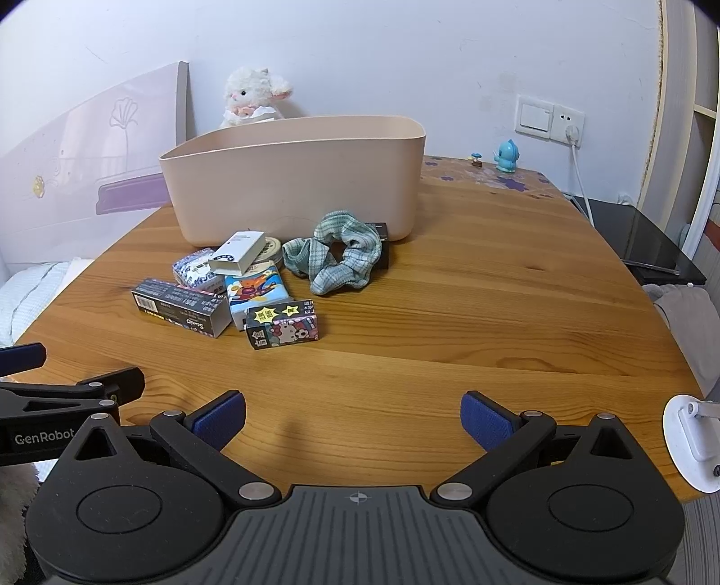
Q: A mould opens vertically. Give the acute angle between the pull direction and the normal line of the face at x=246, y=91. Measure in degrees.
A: 75°
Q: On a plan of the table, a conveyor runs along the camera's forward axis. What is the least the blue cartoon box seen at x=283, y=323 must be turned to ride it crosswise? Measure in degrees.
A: 13°
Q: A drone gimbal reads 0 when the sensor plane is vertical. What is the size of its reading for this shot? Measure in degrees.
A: 36°
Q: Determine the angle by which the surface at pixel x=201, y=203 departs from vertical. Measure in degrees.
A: 5°
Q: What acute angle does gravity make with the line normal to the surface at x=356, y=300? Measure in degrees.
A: 0°
